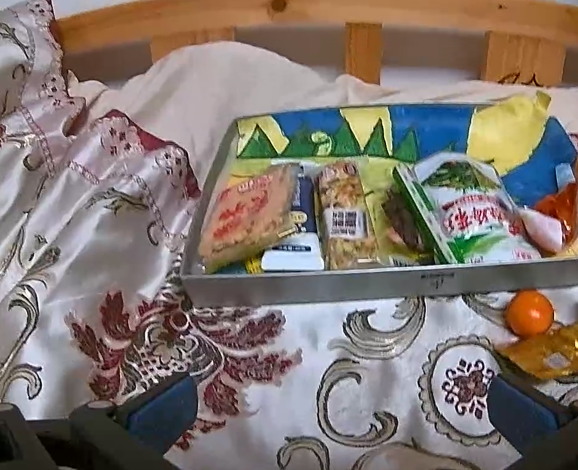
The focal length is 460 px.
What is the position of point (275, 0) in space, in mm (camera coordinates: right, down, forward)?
(-25, -297, 525)

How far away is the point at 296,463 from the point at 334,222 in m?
0.186

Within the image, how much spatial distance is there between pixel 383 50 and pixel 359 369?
44.5cm

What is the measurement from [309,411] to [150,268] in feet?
0.610

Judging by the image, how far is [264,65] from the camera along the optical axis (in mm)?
532

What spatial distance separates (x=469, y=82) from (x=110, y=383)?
0.526m

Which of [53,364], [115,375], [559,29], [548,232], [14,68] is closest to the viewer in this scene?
[53,364]

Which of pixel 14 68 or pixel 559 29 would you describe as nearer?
pixel 14 68

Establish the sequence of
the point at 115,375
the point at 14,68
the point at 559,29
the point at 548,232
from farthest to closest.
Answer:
the point at 559,29 > the point at 14,68 > the point at 548,232 > the point at 115,375

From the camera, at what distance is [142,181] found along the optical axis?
395mm

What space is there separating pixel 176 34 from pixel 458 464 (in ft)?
1.893

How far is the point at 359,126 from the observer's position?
49.4 cm

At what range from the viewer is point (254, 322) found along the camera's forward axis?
0.317 m

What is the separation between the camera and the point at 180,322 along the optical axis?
32.0 cm

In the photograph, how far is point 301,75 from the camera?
538mm

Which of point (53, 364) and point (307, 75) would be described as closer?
point (53, 364)

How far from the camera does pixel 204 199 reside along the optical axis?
0.405 meters

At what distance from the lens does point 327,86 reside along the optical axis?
0.541 m

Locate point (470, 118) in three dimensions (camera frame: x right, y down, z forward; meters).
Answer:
(0.203, -0.136, 0.477)

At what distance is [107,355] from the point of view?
0.957 ft

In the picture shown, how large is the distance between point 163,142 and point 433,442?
37.1 cm

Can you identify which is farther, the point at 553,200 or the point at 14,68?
the point at 14,68

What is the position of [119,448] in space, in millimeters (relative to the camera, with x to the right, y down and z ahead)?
(-34, 40, 76)
